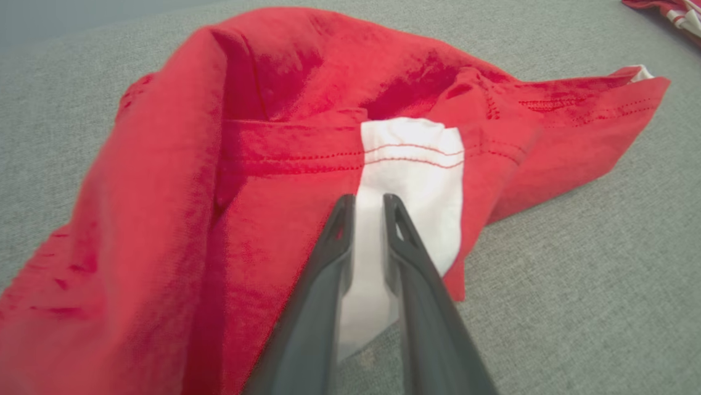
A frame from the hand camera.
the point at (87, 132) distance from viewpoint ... 0.16 meters
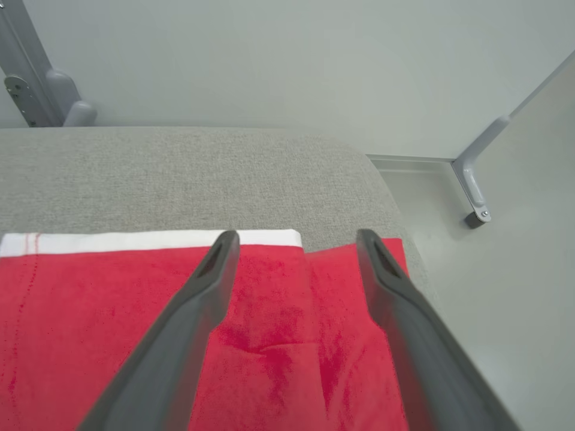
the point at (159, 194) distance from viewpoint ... 0.24 meters
